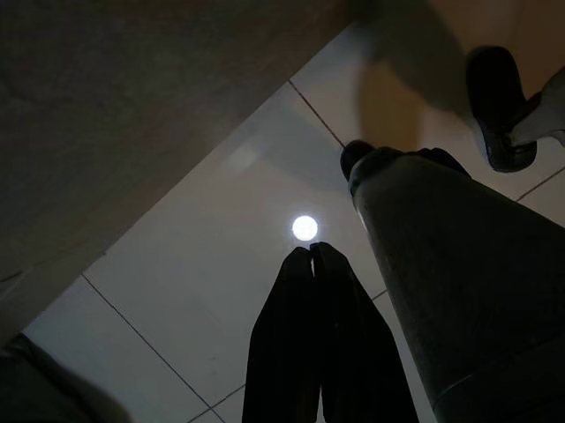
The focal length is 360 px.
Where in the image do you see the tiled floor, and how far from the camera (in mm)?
(203,292), 717 mm

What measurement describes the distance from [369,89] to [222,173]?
28.8cm

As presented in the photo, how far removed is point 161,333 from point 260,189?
0.387 metres

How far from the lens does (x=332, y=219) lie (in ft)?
2.146

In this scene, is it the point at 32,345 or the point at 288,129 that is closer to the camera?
the point at 288,129

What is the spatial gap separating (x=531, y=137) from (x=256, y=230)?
0.459 m

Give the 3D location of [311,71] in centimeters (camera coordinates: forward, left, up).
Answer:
(57.9, -4.4, 22.6)

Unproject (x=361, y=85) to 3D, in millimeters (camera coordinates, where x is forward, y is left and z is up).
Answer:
(581, -126, 204)

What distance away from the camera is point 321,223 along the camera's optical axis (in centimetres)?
65.7

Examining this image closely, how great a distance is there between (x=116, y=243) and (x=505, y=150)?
71.4 centimetres

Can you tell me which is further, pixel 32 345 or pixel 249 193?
pixel 32 345

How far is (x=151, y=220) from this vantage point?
2.225ft

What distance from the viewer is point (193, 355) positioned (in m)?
0.765

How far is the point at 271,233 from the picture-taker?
670 millimetres

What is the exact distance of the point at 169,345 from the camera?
0.764 metres

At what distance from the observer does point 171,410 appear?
80.6 centimetres

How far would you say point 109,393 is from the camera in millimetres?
818

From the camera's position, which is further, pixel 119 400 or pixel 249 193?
pixel 119 400
